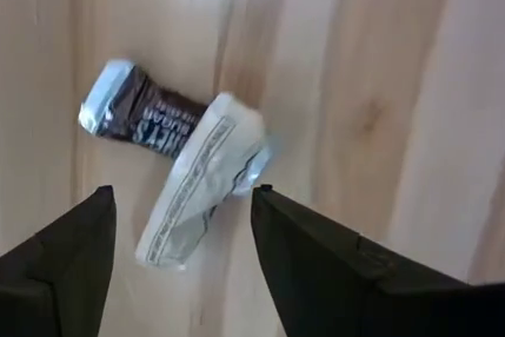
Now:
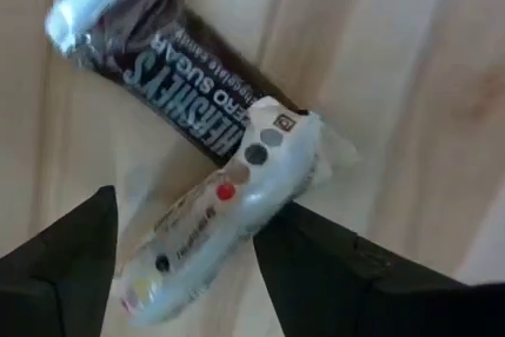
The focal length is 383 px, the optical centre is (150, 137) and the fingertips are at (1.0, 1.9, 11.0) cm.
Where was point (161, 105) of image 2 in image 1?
[157, 146]
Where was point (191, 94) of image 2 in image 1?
[177, 138]
